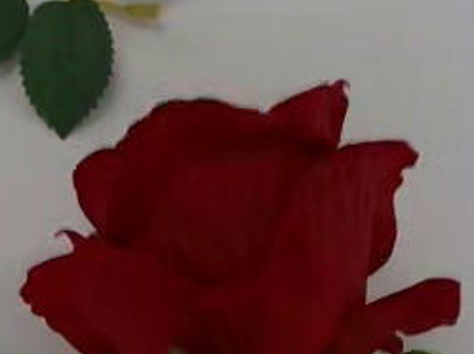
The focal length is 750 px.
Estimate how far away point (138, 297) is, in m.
0.14
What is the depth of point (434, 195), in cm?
22.6
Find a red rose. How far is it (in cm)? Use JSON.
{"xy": [252, 250], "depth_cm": 13.6}
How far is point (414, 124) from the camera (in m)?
0.24
